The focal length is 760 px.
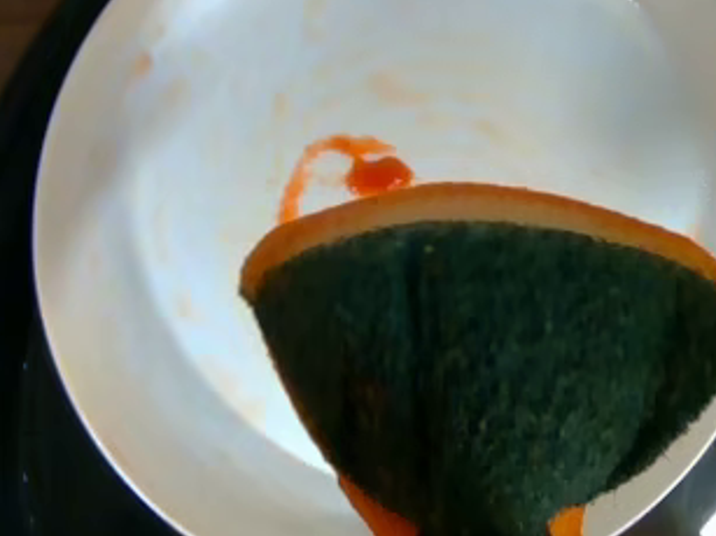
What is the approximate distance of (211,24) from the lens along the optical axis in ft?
0.582

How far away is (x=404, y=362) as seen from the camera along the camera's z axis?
0.240 ft

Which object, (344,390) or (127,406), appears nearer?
(344,390)

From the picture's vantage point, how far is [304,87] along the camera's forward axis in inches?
7.49

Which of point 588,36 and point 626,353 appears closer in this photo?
point 626,353

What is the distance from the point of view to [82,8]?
0.171m

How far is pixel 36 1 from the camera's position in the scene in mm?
190

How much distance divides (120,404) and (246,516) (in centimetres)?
4.0

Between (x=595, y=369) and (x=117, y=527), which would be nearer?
(x=595, y=369)

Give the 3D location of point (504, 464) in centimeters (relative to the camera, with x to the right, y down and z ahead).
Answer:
(1.5, 2.0, 7.4)

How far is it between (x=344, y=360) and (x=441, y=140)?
0.131 metres

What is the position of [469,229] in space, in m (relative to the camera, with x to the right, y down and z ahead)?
(0.011, -0.004, 0.071)

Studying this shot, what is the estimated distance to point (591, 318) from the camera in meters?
0.073

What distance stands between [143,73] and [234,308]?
0.059 m

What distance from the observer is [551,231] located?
7.2cm

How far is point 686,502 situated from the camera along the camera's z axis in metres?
0.231

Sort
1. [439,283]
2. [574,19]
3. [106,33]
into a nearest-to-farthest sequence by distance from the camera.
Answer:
[439,283], [106,33], [574,19]

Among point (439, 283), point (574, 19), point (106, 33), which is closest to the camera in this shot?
point (439, 283)

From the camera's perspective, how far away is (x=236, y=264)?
0.196m

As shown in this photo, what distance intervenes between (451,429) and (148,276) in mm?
124

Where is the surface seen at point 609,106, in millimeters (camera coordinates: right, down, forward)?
(68, -44, 199)

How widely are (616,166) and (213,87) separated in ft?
0.350
